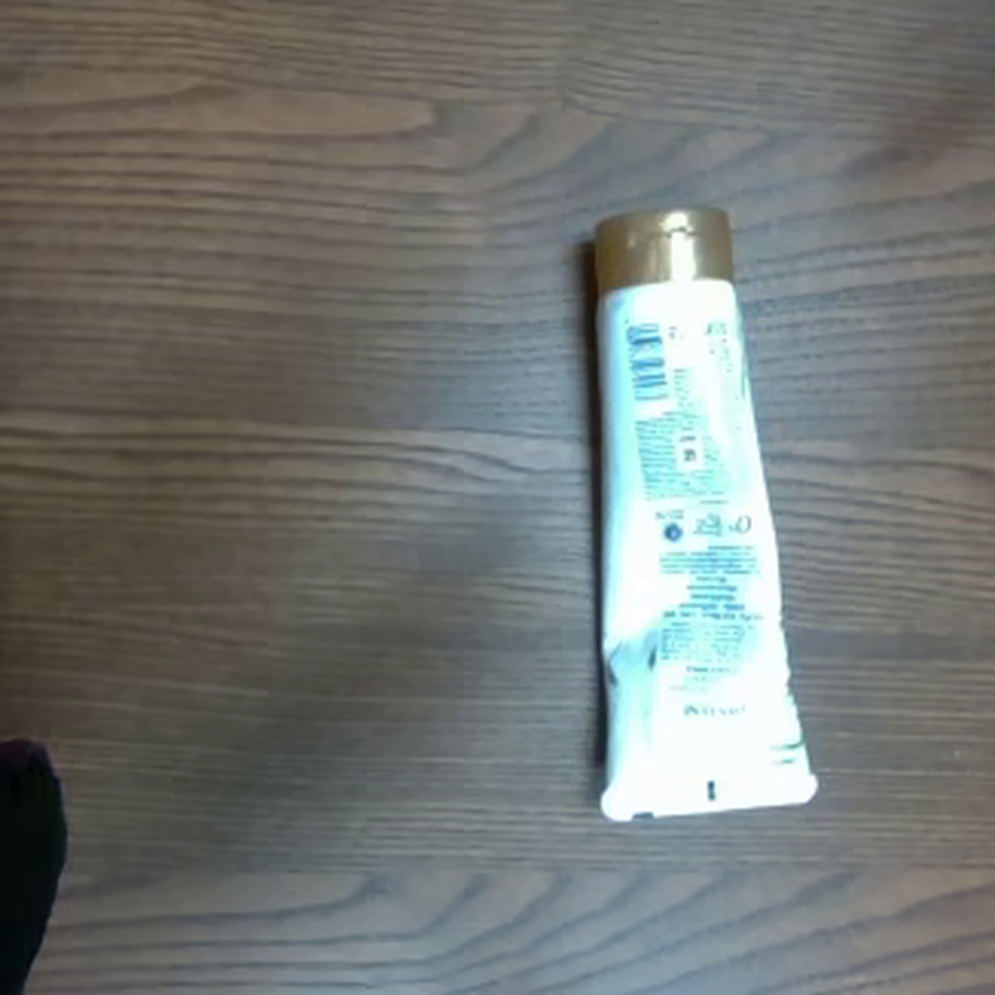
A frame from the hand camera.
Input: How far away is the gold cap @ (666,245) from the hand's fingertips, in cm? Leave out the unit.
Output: 25.9
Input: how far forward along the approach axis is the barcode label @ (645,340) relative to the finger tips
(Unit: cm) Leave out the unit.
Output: 24.2
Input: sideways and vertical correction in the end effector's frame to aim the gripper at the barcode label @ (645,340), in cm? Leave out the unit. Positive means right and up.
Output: 2.7, -4.1
